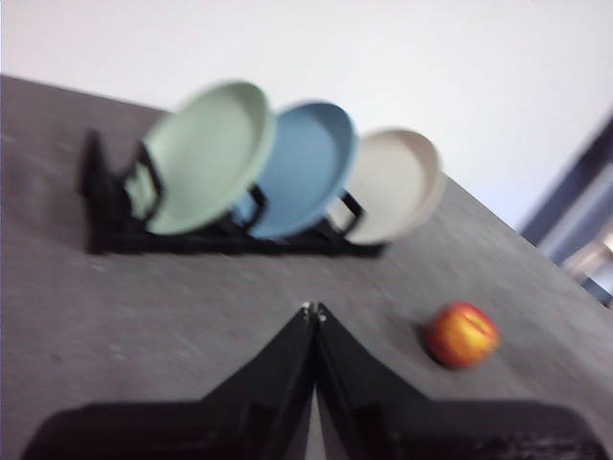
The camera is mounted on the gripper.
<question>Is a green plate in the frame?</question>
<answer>yes</answer>
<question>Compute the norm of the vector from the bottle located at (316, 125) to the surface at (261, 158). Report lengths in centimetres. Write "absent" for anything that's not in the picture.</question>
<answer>absent</answer>
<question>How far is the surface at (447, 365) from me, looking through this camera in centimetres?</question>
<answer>51.4 cm</answer>
